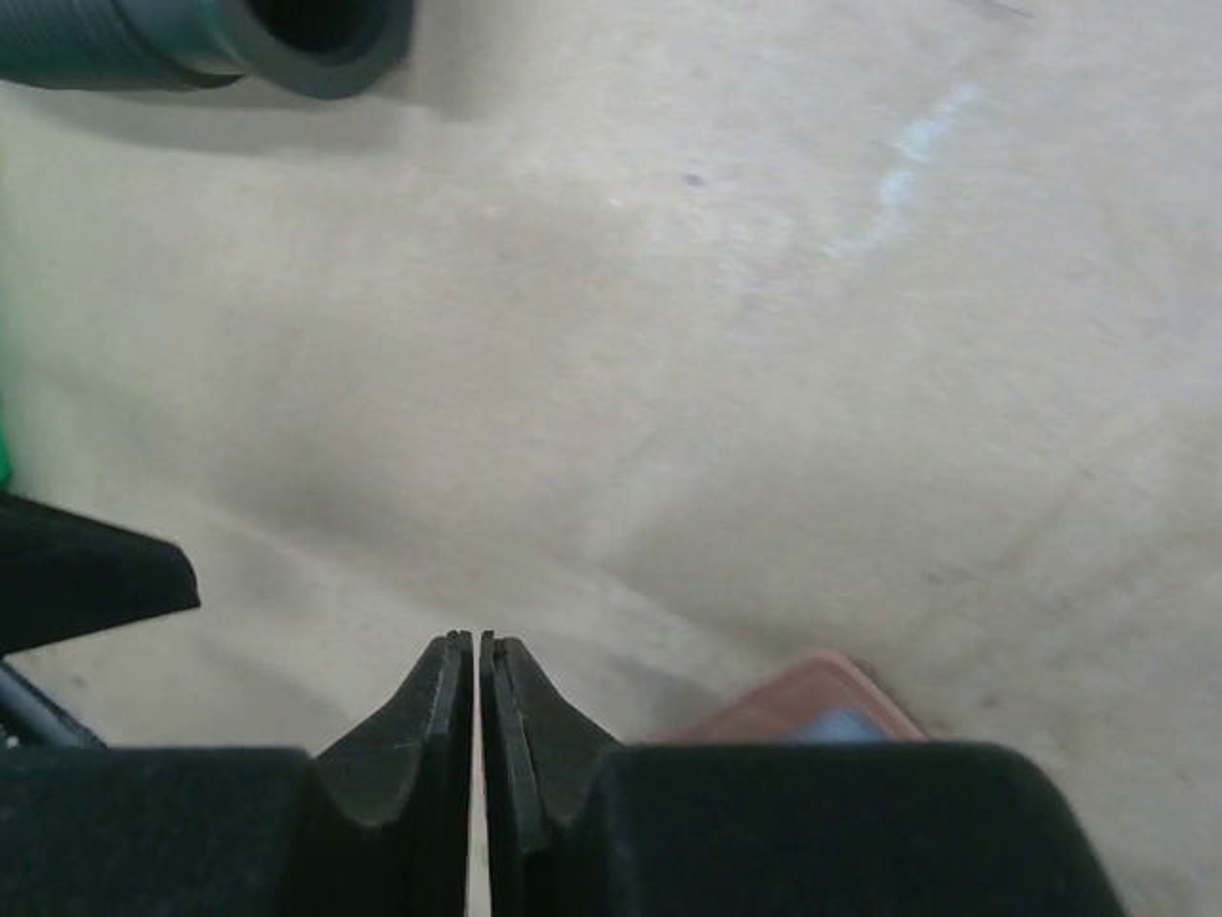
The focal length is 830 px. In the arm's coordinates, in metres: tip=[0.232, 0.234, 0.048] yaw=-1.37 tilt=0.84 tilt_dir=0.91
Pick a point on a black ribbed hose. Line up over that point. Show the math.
Black ribbed hose: pixel (319, 46)
Where the gripper would land: (579, 564)
Offset right in the picture ≈ -0.046 m
Offset up in the picture ≈ 0.103 m
Picture right, in the arm's axes = (cos(yaw), sin(yaw)) = (cos(-1.37), sin(-1.37)) = (0.199, -0.980)
Picture up, in the arm's axes = (-sin(yaw), cos(yaw)) = (0.980, 0.199)
Move = offset right · picture right + offset up · picture up = -0.046 · (0.199, -0.980) + 0.103 · (0.980, 0.199) = (0.092, 0.066) m
Target = tip + move = (0.232, 0.234) + (0.092, 0.066) = (0.324, 0.300) m
Distance to move = √(0.092² + 0.066²) = 0.113 m
Lined up already (within 0.02 m)? 0.113 ≥ 0.02, so no
